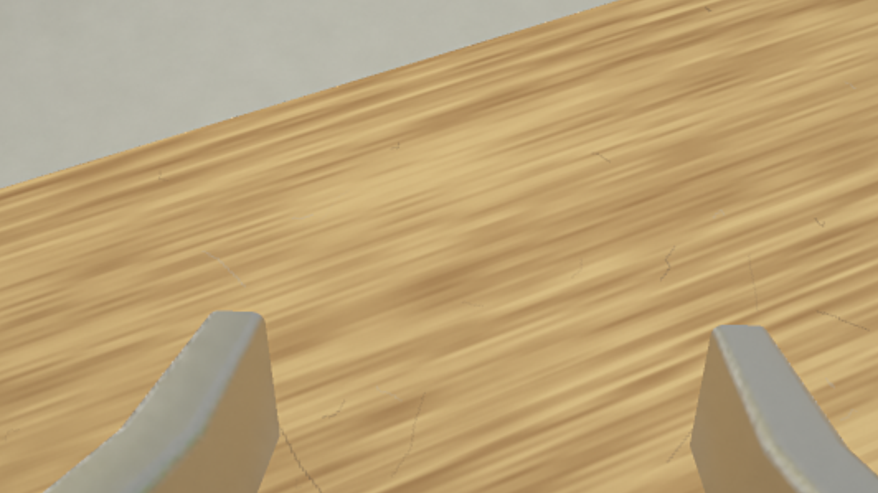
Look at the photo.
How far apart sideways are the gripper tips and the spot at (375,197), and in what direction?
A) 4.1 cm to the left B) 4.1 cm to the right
A) 4.1 cm to the left
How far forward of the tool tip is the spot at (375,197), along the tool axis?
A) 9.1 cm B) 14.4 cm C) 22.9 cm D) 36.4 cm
B) 14.4 cm
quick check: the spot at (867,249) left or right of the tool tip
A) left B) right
B) right
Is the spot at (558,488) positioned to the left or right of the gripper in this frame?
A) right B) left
A) right
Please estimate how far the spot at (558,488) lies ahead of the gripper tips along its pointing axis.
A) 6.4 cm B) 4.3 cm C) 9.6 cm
A) 6.4 cm
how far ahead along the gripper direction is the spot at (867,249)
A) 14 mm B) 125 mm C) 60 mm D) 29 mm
B) 125 mm
